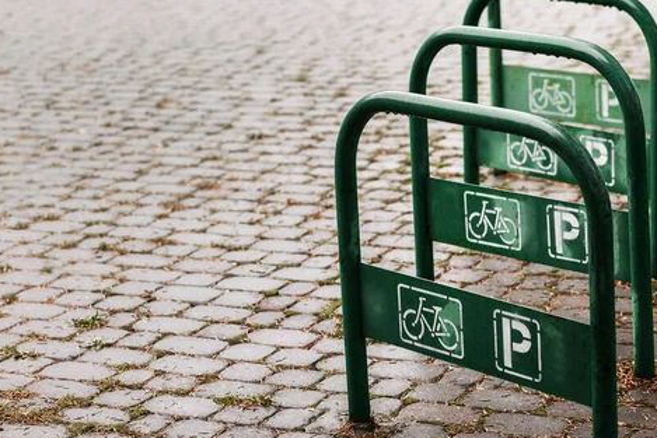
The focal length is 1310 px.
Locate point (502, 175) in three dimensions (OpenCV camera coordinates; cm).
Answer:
(95, -24, 711)

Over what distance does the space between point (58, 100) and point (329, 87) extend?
191 cm

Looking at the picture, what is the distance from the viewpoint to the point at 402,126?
8.27 metres

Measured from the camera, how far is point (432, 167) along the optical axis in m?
7.35

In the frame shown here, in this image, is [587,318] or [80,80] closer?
[587,318]

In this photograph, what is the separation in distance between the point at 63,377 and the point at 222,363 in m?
0.60

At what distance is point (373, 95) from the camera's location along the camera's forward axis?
13.7 ft

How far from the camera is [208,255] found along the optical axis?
622cm

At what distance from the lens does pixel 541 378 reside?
3851 mm

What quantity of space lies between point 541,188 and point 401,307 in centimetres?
280

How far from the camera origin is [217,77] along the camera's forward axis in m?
9.69

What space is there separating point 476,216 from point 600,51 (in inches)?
29.6

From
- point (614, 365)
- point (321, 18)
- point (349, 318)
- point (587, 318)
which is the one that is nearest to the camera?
point (614, 365)

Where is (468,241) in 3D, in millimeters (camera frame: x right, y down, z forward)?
(504, 81, 4692)

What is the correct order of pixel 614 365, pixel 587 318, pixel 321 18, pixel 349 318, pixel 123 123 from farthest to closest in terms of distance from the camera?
pixel 321 18 > pixel 123 123 > pixel 587 318 > pixel 349 318 > pixel 614 365

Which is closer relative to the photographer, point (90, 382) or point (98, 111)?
point (90, 382)

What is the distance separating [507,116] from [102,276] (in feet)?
9.05

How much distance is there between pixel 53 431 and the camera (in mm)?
4492

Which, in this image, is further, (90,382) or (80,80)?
(80,80)

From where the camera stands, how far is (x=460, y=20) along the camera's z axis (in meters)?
11.1

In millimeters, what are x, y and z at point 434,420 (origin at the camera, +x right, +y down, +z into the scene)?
(366, 693, 4485)

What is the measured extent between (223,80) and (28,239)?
3.36 metres

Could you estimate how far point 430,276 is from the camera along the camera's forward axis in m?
5.43
